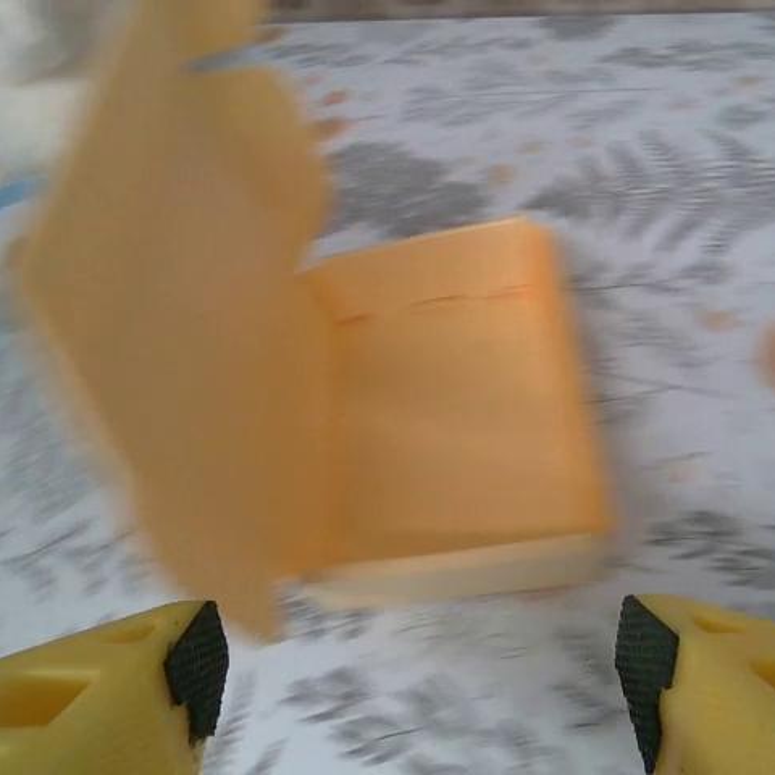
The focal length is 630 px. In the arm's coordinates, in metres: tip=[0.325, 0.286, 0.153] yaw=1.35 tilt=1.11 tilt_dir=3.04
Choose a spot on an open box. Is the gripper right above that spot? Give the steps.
Open box: pixel (451, 428)
Going straight down, the gripper lands at: (523, 753)
Gap right in the image ≈ -0.016 m
Gap up in the image ≈ 0.123 m
Image right, in the arm's axes = (cos(yaw), sin(yaw)) = (cos(1.35), sin(1.35)) = (0.219, 0.976)
Image up, in the arm's axes = (-sin(yaw), cos(yaw)) = (-0.976, 0.219)
Move = gap right × image right + gap up × image up = -0.016 × (0.219, 0.976) + 0.123 × (-0.976, 0.219) = (-0.124, 0.011) m
New position = tip + move = (0.325, 0.286) + (-0.124, 0.011) = (0.201, 0.297) m
Length of the move = √((-0.124)² + 0.011²) = 0.124 m
Lined up (within 0.02 m)? 0.124 ≥ 0.02, so no
